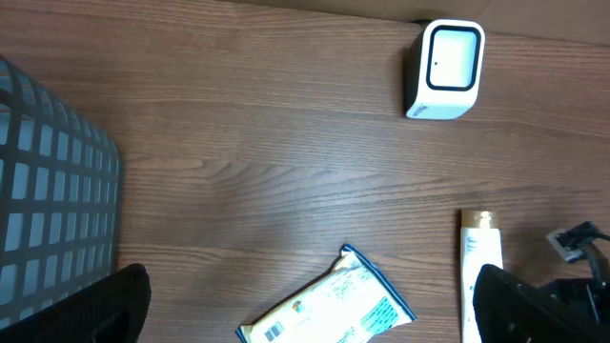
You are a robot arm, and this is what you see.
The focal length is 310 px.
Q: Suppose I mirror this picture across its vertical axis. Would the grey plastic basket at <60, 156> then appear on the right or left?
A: right
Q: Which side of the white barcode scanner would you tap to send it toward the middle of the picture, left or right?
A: right
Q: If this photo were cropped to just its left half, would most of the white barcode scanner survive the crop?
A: no
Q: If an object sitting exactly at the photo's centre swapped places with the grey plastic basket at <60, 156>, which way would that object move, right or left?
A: left
